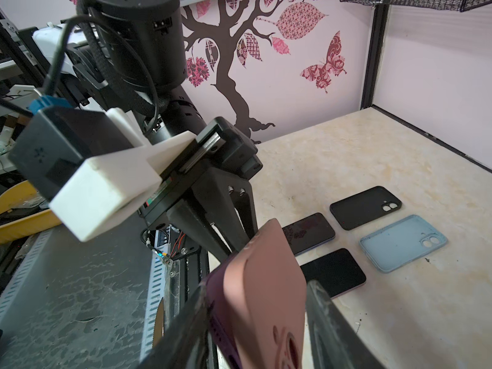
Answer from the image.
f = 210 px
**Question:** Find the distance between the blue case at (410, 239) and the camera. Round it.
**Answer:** 0.42 m

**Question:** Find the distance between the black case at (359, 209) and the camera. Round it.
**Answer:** 0.49 m

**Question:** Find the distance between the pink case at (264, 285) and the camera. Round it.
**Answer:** 0.11 m

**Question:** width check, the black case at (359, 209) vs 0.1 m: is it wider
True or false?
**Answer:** False

